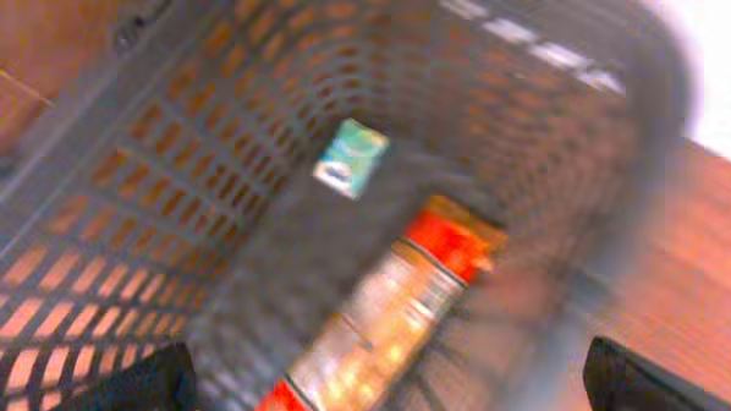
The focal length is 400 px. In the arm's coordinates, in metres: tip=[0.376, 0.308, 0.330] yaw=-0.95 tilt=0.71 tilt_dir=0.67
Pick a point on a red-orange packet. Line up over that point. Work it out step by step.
Red-orange packet: at (391, 319)
Going straight down, the gripper lands at: (402, 333)
Error right in the image ≈ -0.010 m
Error up in the image ≈ 0.012 m
Image right, in the arm's axes = (cos(yaw), sin(yaw)) = (cos(-0.95), sin(-0.95)) = (0.582, -0.813)
Image up, in the arm's axes = (-sin(yaw), cos(yaw)) = (0.813, 0.582)
Move = error right × image right + error up × image up = -0.010 × (0.582, -0.813) + 0.012 × (0.813, 0.582) = (0.004, 0.015) m
New position = tip + move = (0.376, 0.308) + (0.004, 0.015) = (0.380, 0.323) m
Distance to move = √(0.004² + 0.015²) = 0.016 m
Already lined up (within 0.02 m)? 0.016 < 0.02, so yes
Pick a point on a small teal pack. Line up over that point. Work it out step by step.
Small teal pack: at (352, 159)
Going straight down, the gripper lands at: (402, 333)
Error right in the image ≈ -0.055 m
Error up in the image ≈ 0.177 m
Image right, in the arm's axes = (cos(yaw), sin(yaw)) = (cos(-0.95), sin(-0.95)) = (0.582, -0.813)
Image up, in the arm's axes = (-sin(yaw), cos(yaw)) = (0.813, 0.582)
Move = error right × image right + error up × image up = -0.055 × (0.582, -0.813) + 0.177 × (0.813, 0.582) = (0.112, 0.148) m
New position = tip + move = (0.376, 0.308) + (0.112, 0.148) = (0.488, 0.456) m
Distance to move = √(0.112² + 0.148²) = 0.186 m
Already lined up (within 0.02 m)? 0.186 ≥ 0.02, so no
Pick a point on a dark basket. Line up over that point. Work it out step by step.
Dark basket: at (147, 220)
Going straight down, the gripper lands at: (402, 333)
Error right in the image ≈ -0.190 m
Error up in the image ≈ 0.080 m
Image right, in the arm's axes = (cos(yaw), sin(yaw)) = (cos(-0.95), sin(-0.95)) = (0.582, -0.813)
Image up, in the arm's axes = (-sin(yaw), cos(yaw)) = (0.813, 0.582)
Move = error right × image right + error up × image up = -0.190 × (0.582, -0.813) + 0.080 × (0.813, 0.582) = (-0.046, 0.201) m
New position = tip + move = (0.376, 0.308) + (-0.046, 0.201) = (0.330, 0.509) m
Distance to move = √((-0.046)² + 0.201²) = 0.206 m
Already lined up (within 0.02 m)? 0.206 ≥ 0.02, so no
